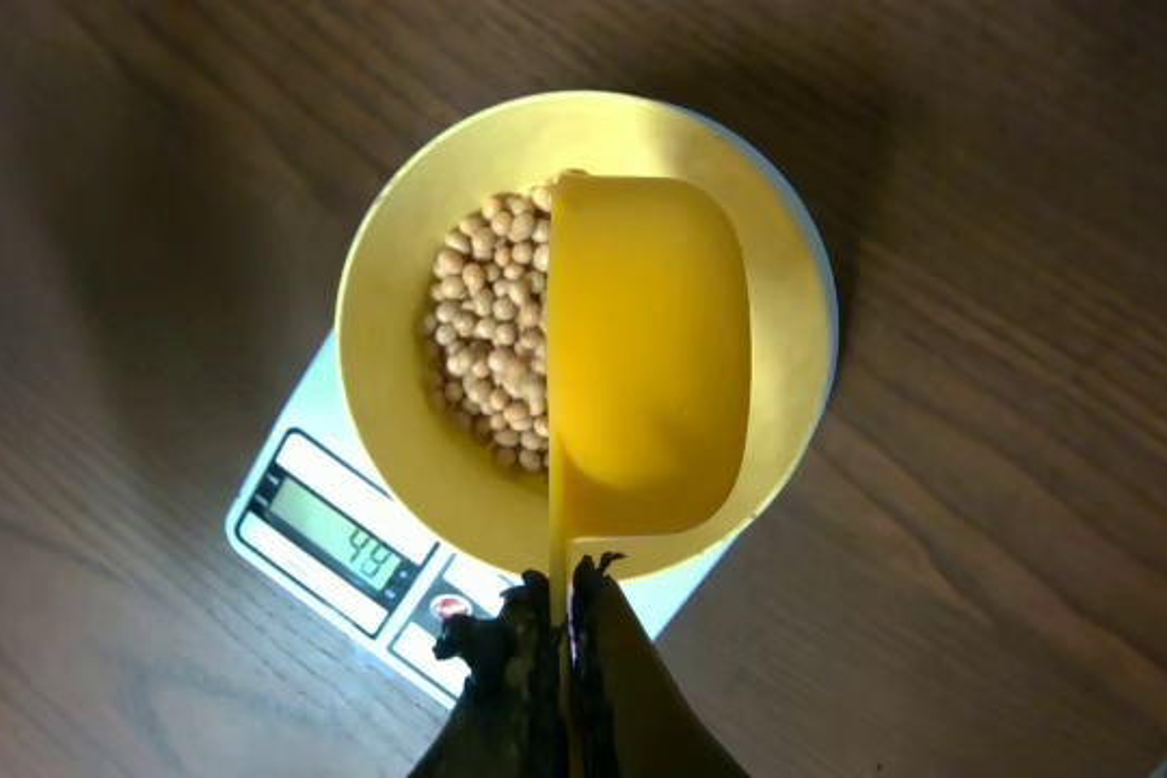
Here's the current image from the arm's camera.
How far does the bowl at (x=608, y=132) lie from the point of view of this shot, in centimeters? Estimated at 16.8 cm.
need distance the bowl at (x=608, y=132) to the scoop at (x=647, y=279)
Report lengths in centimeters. I'd say 8.0 cm.
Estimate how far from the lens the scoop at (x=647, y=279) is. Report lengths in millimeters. Looks like 102 mm.
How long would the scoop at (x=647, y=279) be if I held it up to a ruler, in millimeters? It's 57 mm long.
